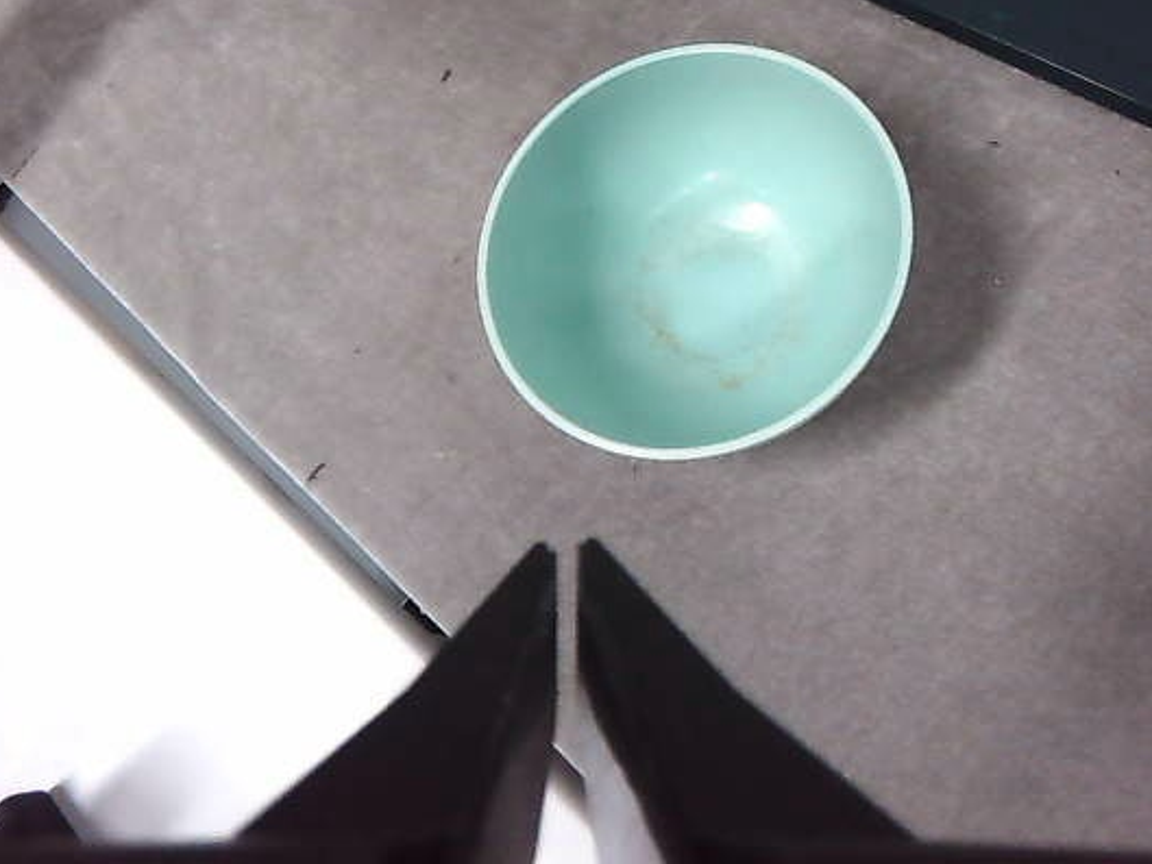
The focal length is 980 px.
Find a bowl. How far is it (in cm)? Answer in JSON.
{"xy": [697, 249], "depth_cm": 31.8}
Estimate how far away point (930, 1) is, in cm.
31.5
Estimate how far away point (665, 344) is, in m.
0.315
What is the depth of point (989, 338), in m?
0.286
